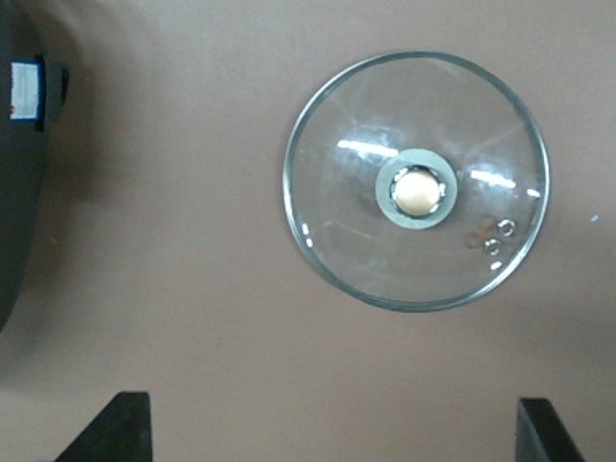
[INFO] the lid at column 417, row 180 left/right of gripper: Right
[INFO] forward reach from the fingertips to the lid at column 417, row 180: 0.35 m
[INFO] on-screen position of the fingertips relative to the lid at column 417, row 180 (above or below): Below
